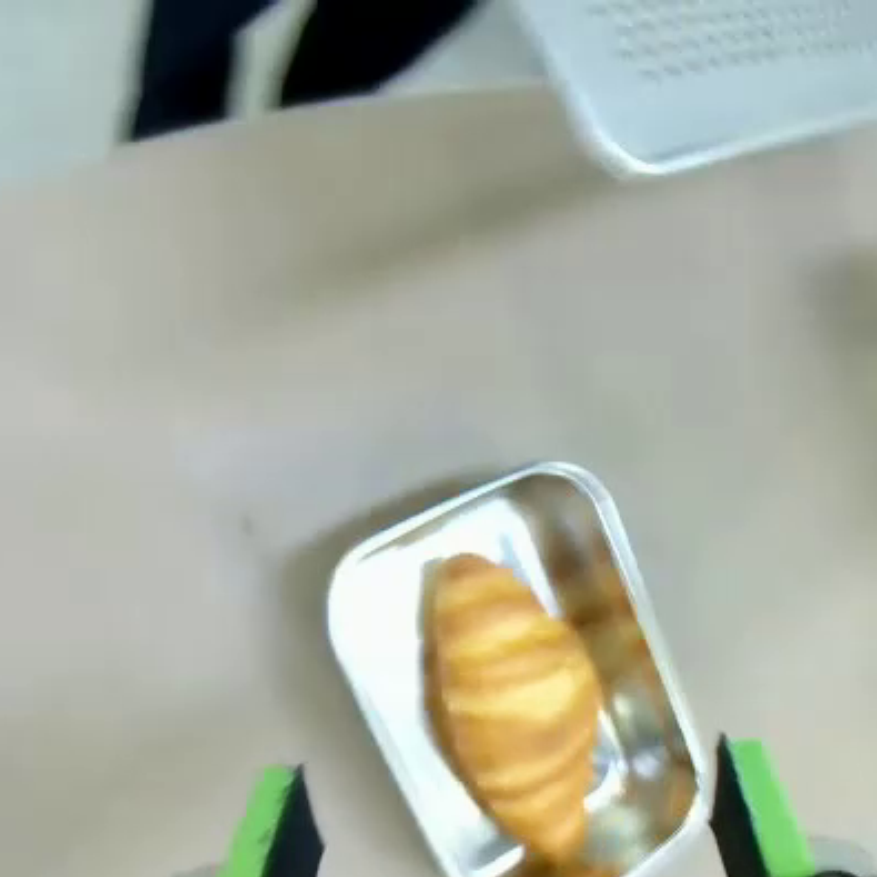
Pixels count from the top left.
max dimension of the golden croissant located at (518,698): 12.0 cm.
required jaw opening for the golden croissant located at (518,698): 7.4 cm.
